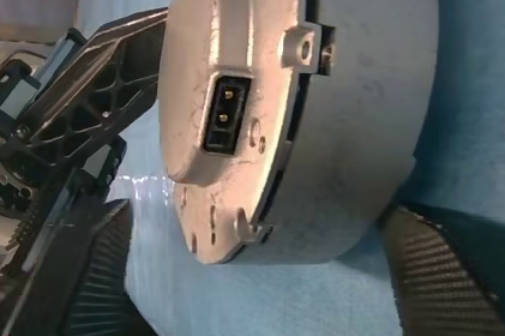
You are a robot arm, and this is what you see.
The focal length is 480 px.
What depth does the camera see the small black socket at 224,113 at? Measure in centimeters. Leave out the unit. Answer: 9.7
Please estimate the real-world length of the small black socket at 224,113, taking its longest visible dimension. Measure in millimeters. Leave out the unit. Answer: 17
